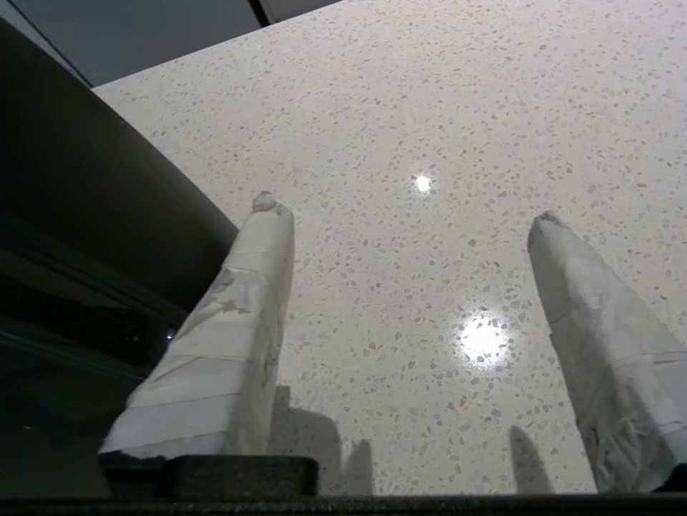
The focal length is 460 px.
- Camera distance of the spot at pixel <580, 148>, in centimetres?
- ~25.1 centimetres
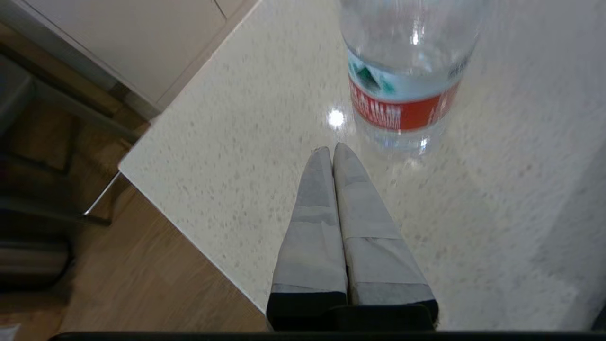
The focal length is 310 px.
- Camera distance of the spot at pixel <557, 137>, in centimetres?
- ~21.3 centimetres
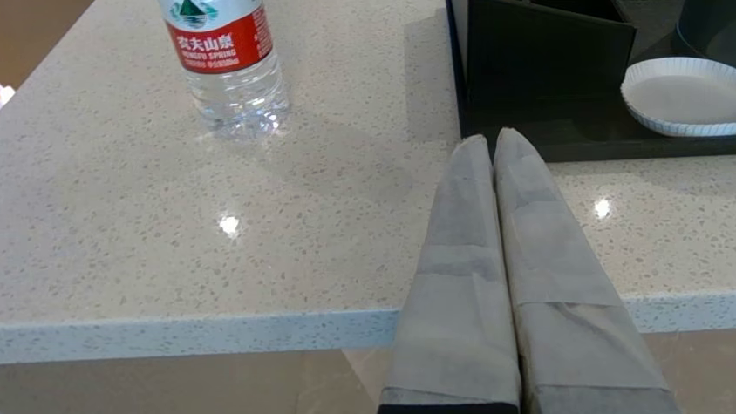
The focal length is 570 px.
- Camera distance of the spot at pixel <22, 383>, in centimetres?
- ~43.2 centimetres
